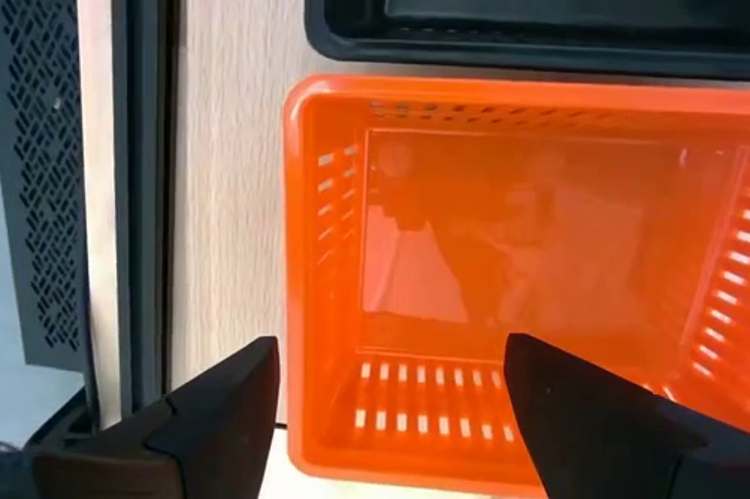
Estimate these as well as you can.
### Suppose two copies of the orange basket at (583, 215) slid sideways at the same speed in opposite directions. Which way, left or right, is the one that exits the photo first going?
right

### Would the black basket at (711, 24) be cut away before the middle if you cropped the photo bit by bit from its right side?
yes

